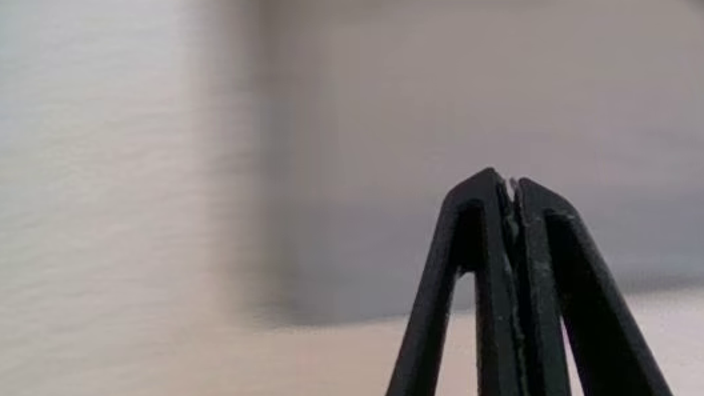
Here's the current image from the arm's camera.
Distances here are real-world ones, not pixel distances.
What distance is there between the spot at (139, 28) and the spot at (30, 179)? 9 cm
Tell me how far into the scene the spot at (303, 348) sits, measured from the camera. 35 cm
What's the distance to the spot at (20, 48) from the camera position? 38 cm
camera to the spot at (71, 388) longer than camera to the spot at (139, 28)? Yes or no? no
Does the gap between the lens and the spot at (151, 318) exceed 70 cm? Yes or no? no
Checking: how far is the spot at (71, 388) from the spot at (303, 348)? 9 cm
